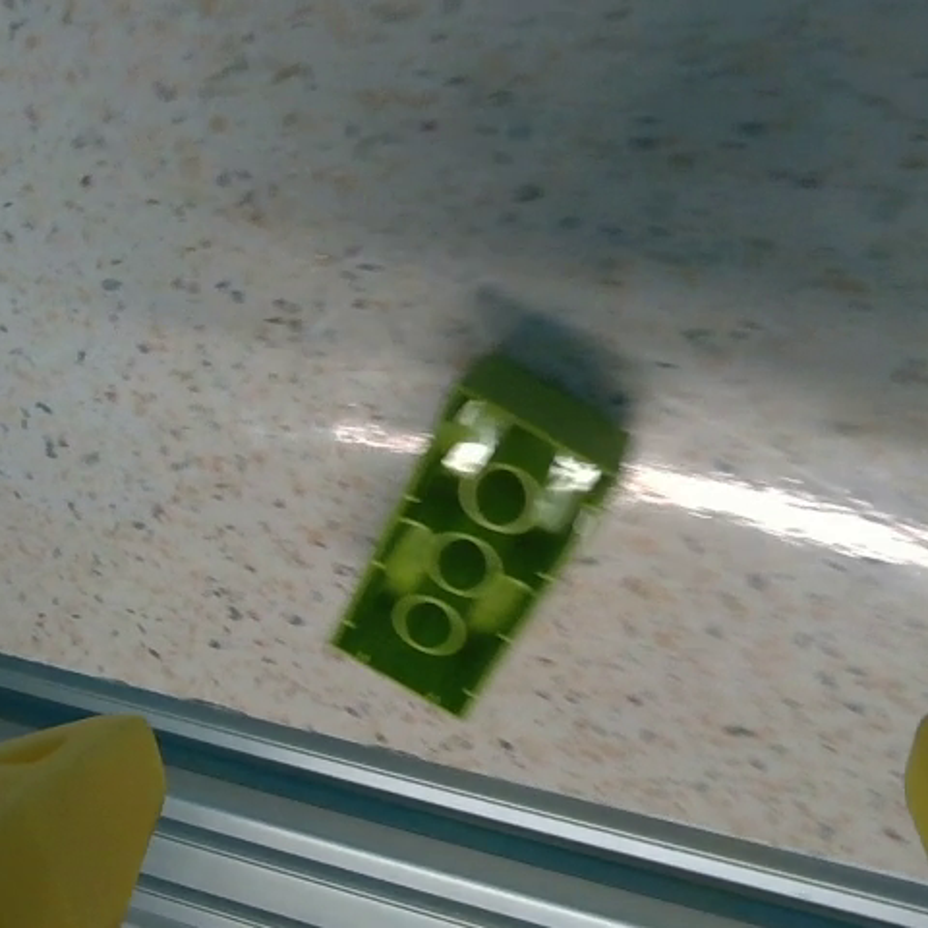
Q1. Tell me the sideways distance I'd have to cover to line up with the green brick at (515, 474). Use inches. Leave out the unit. Use signs: + is right.
A1. -0.1

Q2. How far away along the pointing direction is the green brick at (515, 474) from the gripper fingertips in inches? Leave out the unit.
A2. 2.0

